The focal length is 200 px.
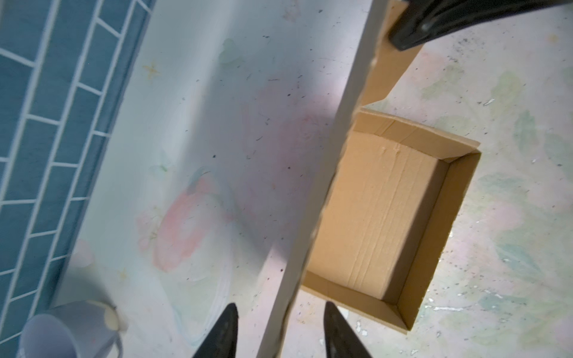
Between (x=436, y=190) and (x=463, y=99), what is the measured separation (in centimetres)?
10.6

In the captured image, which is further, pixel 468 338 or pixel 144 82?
pixel 144 82

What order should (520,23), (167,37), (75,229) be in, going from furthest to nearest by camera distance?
(75,229) > (167,37) > (520,23)

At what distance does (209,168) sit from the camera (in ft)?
1.040

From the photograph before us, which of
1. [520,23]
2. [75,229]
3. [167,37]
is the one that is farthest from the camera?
[75,229]

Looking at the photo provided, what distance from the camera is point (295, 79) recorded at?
0.929ft

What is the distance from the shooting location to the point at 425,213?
253 millimetres

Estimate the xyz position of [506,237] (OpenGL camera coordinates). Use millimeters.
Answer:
(270, -46, -238)

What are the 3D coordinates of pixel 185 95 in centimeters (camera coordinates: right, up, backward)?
(-14.9, 14.8, -32.1)

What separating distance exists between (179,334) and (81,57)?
0.433 metres

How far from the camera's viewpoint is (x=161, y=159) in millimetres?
334

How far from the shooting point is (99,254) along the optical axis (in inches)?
14.57

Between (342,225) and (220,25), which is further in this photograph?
(220,25)

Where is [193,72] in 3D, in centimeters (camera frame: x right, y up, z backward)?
(-13.4, 18.0, -31.6)

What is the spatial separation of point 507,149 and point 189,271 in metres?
0.457

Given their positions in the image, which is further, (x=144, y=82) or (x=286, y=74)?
(x=144, y=82)

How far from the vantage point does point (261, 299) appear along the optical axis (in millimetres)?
306

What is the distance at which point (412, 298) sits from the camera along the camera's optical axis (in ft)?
0.768

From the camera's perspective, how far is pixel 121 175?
1.158 feet

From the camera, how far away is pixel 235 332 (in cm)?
8.6

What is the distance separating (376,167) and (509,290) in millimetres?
206

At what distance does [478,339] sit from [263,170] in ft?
1.118

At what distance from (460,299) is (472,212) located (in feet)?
0.335
